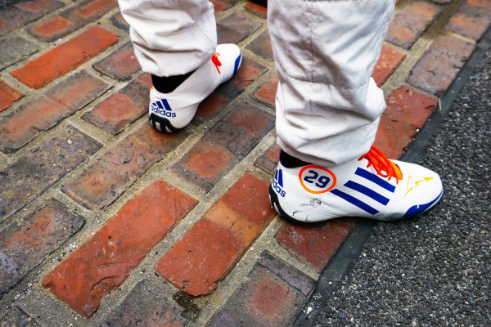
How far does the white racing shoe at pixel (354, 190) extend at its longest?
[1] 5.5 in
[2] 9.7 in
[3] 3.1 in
[2]
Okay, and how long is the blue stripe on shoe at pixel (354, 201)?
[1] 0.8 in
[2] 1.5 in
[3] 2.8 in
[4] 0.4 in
[3]
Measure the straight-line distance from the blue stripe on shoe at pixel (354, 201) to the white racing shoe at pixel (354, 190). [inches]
0.7 in
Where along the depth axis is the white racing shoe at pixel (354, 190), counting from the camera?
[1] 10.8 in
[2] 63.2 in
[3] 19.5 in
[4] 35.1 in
[4]
